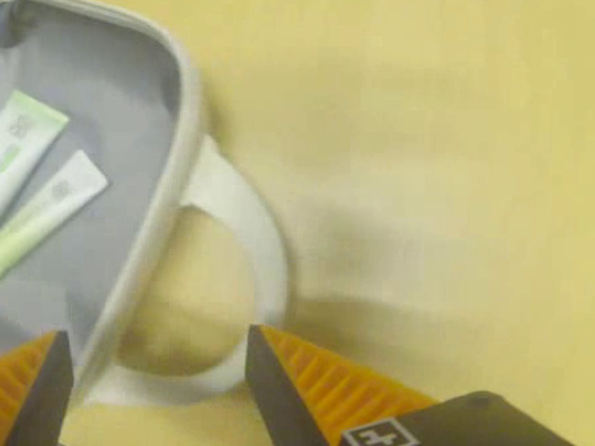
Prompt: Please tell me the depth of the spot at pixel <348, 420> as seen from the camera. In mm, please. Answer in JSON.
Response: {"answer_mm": 103}

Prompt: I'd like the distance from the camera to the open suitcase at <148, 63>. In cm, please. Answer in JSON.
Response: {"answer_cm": 23.1}

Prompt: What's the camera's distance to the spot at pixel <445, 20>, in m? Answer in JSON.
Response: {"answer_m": 0.241}

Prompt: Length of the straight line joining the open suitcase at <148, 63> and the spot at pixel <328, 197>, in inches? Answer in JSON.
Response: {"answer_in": 5.5}

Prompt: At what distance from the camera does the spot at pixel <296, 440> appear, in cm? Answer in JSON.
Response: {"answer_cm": 10.5}

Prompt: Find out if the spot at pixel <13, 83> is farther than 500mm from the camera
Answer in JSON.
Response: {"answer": false}

